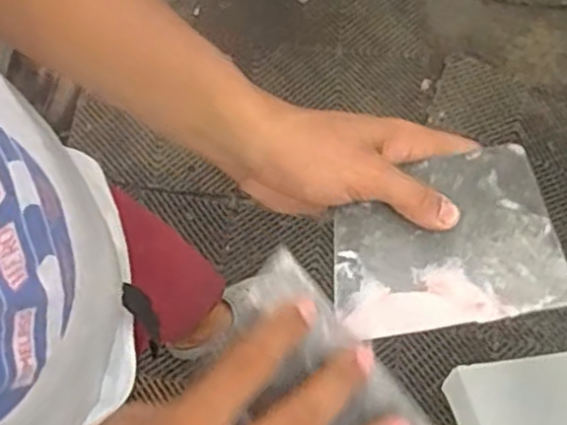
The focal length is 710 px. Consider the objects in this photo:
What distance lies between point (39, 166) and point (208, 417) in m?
0.173

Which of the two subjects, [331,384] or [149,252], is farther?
[149,252]

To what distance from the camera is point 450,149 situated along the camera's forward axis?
0.420 metres

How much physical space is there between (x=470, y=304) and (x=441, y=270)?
2.6 centimetres

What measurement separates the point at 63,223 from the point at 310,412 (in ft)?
0.635

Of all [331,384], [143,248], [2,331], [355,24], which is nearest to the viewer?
[331,384]

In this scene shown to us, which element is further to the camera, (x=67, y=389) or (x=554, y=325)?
(x=554, y=325)

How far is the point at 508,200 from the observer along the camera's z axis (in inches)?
16.67

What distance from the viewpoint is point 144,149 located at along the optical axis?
1.599 meters

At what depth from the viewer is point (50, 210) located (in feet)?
1.300

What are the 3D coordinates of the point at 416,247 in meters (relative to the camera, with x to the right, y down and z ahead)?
(0.079, 0.021, 0.419)

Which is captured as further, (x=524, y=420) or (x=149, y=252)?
(x=524, y=420)

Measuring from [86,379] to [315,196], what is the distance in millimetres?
209

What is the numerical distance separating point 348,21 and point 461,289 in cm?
141.7

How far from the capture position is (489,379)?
0.976 meters

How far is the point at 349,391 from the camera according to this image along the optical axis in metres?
0.321

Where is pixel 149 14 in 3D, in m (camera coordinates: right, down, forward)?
(-0.074, -0.109, 0.390)

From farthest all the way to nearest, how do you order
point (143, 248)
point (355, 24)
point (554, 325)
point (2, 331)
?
1. point (355, 24)
2. point (554, 325)
3. point (143, 248)
4. point (2, 331)

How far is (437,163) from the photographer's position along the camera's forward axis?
16.66 inches

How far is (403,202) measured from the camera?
39.4 centimetres

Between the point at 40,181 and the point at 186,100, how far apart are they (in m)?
0.092

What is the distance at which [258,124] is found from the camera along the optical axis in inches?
15.34

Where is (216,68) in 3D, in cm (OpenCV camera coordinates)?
(-3.7, -7.9, 39.1)
